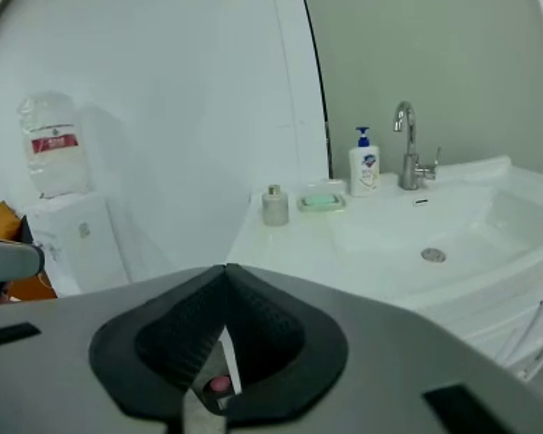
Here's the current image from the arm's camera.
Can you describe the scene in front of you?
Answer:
I see a white washbasin with a metal tap, and a pump bottle, a soap dish and a small clear bottle along its edge. To the left, a plastic-wrapped package with a red label sits on a white box-like object against a pale wall. Part of a grey gripper with black pads fills the bottom of the view.
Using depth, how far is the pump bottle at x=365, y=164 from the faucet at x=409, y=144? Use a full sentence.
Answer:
The pump bottle at x=365, y=164 and the faucet at x=409, y=144 sit about 167 mm from each other.
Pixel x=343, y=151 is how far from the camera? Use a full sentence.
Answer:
The depth of pixel x=343, y=151 is 772 mm.
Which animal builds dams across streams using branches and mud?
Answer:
The beaver
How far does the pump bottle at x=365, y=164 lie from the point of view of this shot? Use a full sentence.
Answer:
The depth of the pump bottle at x=365, y=164 is 598 mm.
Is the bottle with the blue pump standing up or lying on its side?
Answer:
Standing up
